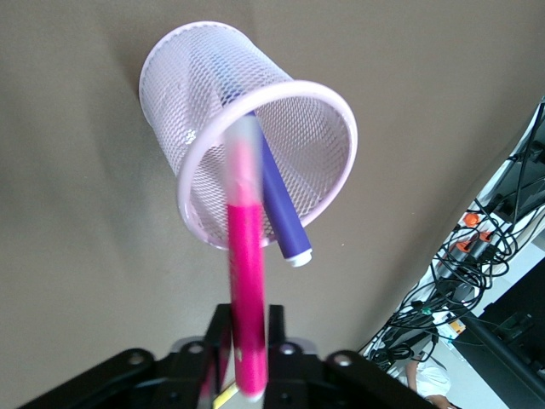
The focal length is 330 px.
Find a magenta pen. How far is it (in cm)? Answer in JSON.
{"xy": [243, 136], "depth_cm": 12.4}
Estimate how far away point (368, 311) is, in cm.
72.4
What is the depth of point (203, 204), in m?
0.176
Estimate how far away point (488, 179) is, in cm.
55.2
